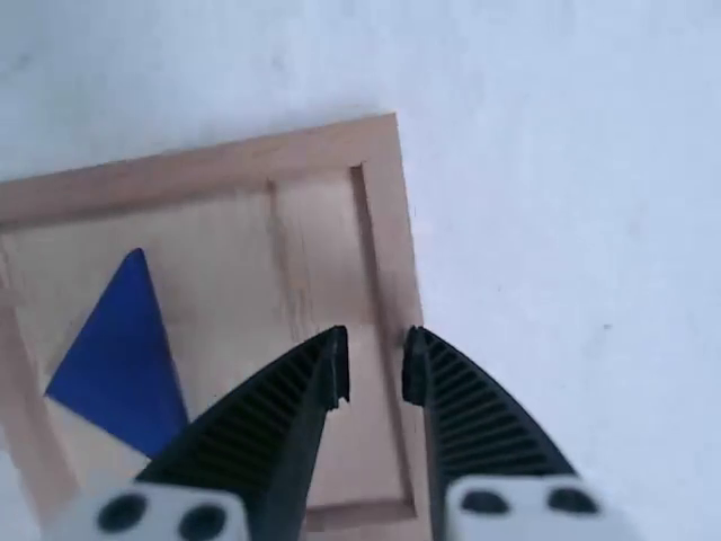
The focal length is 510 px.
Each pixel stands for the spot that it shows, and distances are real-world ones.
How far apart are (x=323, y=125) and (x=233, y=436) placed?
0.259 feet

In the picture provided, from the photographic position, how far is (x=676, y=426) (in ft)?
0.54

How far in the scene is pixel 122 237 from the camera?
14.0cm

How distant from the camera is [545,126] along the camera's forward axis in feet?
0.44

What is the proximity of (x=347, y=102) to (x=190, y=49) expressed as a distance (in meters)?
0.04

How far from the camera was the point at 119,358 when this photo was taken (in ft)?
0.49

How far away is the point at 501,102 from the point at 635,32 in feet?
0.12

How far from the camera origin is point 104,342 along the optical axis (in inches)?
5.79

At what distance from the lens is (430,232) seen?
143 millimetres

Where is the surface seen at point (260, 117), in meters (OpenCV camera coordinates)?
(-0.029, -0.040, 0.132)

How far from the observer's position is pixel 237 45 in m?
0.13

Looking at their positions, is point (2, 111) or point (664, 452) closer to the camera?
point (2, 111)

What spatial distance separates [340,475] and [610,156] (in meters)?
0.12

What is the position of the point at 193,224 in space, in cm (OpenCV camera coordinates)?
(-4.9, -1.3, 13.9)

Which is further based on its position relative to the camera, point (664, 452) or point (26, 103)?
point (664, 452)

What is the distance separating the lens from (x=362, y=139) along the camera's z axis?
0.427 ft

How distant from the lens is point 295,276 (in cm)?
14.3

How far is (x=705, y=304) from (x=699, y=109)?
0.06 meters

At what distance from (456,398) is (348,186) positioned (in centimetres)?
6.3

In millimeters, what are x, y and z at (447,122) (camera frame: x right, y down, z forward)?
(20, -39, 134)
